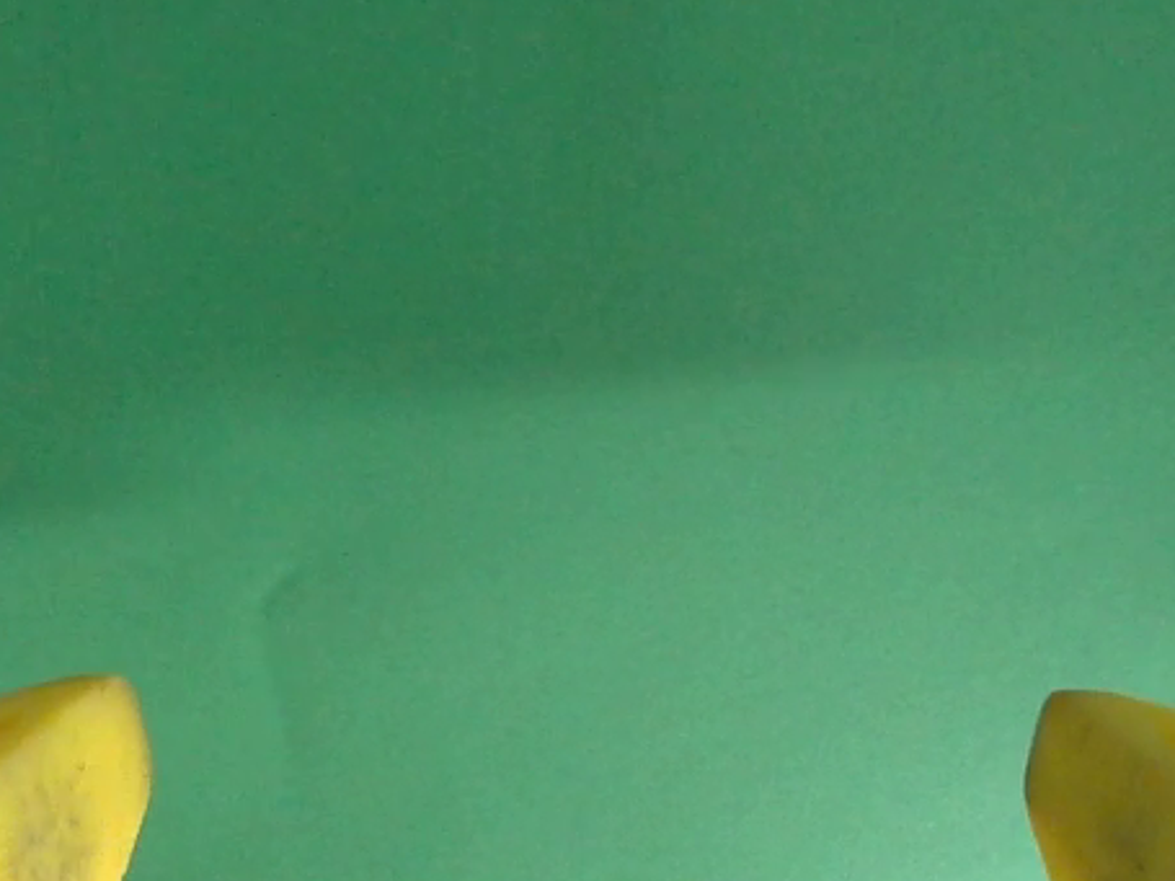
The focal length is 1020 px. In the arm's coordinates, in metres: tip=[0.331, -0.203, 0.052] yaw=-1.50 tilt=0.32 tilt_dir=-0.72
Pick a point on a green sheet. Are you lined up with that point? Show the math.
Green sheet: at (610, 329)
Spot straight below the gripper: (518, 566)
Gap right in the image ≈ 0.012 m
Gap up in the image ≈ 0.031 m
Image right, in the arm's axes = (cos(yaw), sin(yaw)) = (cos(-1.50), sin(-1.50)) = (0.071, -0.997)
Image up, in the arm's axes = (-sin(yaw), cos(yaw)) = (0.997, 0.071)
Move = gap right × image right + gap up × image up = 0.012 × (0.071, -0.997) + 0.031 × (0.997, 0.071) = (0.032, -0.010) m
New position = tip + move = (0.331, -0.203) + (0.032, -0.010) = (0.363, -0.213) m
Length of the move = √(0.032² + (-0.010)²) = 0.034 m
Lined up (within 0.02 m)? 0.034 ≥ 0.02, so no
